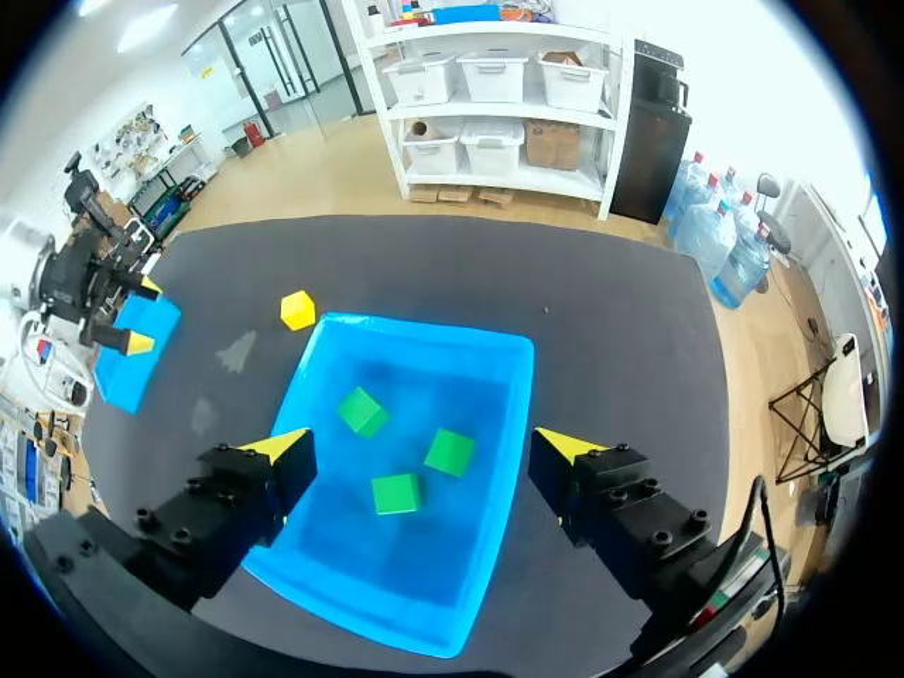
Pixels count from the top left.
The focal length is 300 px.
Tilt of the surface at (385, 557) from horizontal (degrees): 1
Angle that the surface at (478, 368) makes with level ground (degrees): 87
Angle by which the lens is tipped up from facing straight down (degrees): 29
